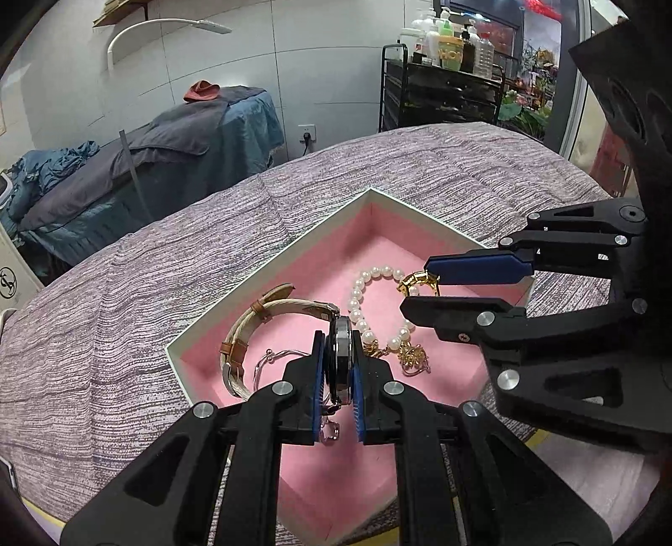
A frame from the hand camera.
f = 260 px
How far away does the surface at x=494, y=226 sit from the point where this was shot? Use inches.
9.0in
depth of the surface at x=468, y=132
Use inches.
14.6in
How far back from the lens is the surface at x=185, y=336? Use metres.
0.141m
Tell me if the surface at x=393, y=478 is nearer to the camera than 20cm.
yes
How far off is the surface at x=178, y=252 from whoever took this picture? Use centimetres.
25.6cm
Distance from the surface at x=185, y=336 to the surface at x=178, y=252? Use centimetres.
15.6cm
